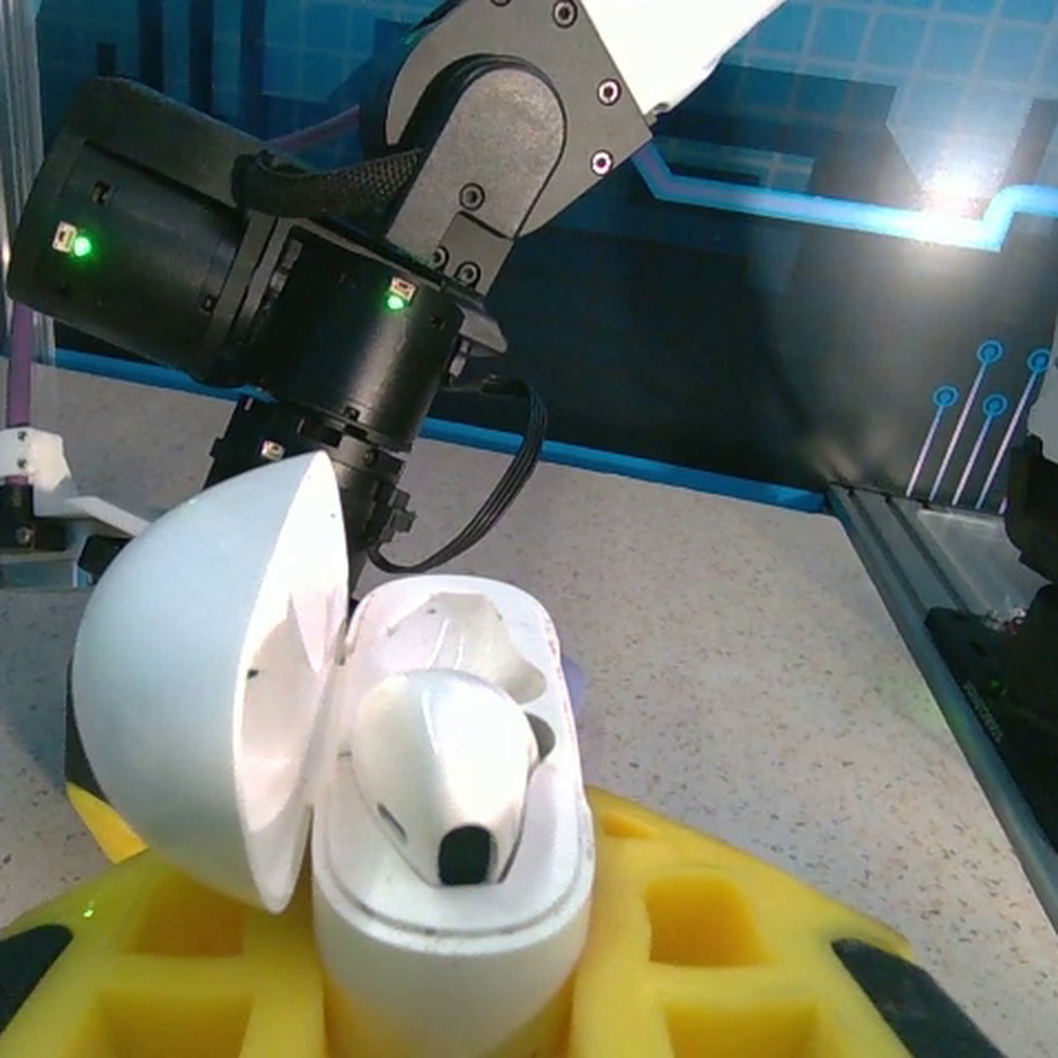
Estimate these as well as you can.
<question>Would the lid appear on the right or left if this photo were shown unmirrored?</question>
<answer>left</answer>
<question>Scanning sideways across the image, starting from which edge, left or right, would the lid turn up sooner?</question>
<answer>left</answer>
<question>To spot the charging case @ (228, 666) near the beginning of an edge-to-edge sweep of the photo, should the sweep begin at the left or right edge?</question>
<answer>left</answer>
